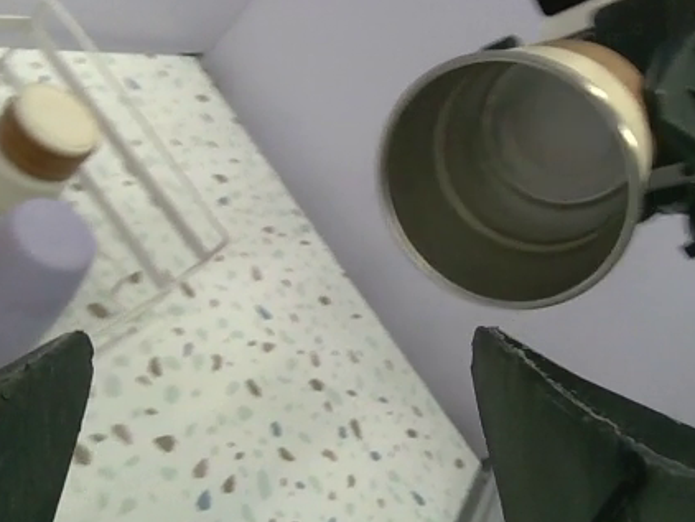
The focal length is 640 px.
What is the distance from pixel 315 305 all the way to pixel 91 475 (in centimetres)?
38.2

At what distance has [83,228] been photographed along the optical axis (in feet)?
1.26

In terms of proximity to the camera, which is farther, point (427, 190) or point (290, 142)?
point (290, 142)

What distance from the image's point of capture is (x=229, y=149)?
856 millimetres

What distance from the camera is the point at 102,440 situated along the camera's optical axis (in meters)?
0.49

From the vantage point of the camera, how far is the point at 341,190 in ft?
3.06

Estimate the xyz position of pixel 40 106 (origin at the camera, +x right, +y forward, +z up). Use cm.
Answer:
(-21.9, 44.2, 11.0)

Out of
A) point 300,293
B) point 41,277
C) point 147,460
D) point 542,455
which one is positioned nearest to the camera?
point 542,455

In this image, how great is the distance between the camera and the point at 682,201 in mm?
292

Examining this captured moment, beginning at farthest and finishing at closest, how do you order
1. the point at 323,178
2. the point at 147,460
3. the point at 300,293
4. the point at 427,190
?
the point at 323,178 → the point at 300,293 → the point at 147,460 → the point at 427,190

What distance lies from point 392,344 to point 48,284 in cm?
59.4

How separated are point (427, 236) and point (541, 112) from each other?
0.07 meters

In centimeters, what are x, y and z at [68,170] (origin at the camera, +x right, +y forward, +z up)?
(-20.5, 45.8, 6.6)

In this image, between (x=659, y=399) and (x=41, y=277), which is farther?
(x=659, y=399)

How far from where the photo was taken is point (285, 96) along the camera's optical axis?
3.080 ft

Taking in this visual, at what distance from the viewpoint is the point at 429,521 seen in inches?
29.09

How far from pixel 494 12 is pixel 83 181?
0.54 metres

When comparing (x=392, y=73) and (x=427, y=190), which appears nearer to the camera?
(x=427, y=190)

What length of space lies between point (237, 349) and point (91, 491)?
0.22 metres

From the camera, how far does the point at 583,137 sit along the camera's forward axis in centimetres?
24.2

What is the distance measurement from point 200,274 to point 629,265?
0.52 metres

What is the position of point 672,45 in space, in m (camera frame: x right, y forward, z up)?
(0.123, 0.242, 0.081)

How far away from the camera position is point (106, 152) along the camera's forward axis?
669 millimetres
